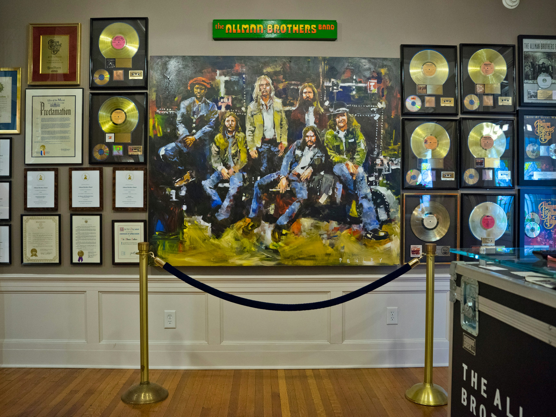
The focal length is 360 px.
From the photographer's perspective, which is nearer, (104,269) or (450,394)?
(450,394)

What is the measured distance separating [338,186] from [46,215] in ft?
8.20

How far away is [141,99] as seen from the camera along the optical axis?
10.1ft

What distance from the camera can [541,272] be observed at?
1.39 metres

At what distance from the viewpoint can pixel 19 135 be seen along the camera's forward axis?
122 inches

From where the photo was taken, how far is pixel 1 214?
3.09 meters

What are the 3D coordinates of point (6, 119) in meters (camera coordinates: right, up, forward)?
(-2.31, 0.75, 3.08)

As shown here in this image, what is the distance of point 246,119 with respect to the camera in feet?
10.1

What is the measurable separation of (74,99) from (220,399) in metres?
2.69

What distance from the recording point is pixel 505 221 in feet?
10.4

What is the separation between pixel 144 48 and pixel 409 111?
2.31m

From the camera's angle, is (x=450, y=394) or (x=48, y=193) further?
(x=48, y=193)

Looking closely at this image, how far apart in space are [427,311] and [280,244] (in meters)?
1.23

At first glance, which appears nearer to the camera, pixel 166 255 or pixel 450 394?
pixel 450 394

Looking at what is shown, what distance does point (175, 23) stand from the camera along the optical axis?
3.08m

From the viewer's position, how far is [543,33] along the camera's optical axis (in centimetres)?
318

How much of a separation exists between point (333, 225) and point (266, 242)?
1.92ft

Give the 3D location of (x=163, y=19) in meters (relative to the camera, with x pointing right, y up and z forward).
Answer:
(-0.98, 1.60, 3.08)

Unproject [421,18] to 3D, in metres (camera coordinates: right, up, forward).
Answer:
(1.23, 1.64, 3.14)

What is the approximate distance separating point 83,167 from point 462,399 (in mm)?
3154

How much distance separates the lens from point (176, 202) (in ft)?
9.99
